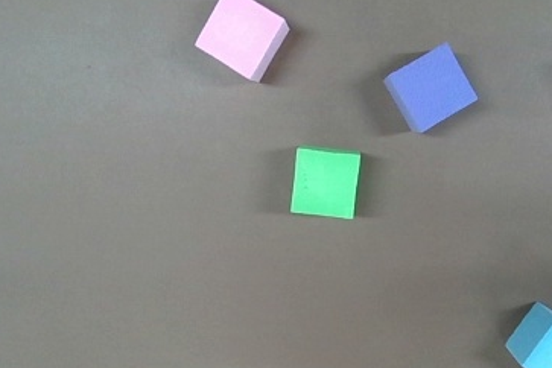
Is the blue block at (431,88)'s width bigger than 27 millimetres? Reply YES or NO.
YES
For a 28 millimetres opening, is the pink matte foam cube at (242,35) narrow enough? Reply YES or NO.
NO
What's the distance to the pink matte foam cube at (242,35) from the camera position, in millimetres? No need to be exact. Tell me briefly.
Roughly 535 millimetres.
Let me check the distance from the blue block at (431,88) to the pink matte foam cube at (242,35). Give it in millimetres. No need to be exact. Tell me briefly.
Looks like 178 millimetres.
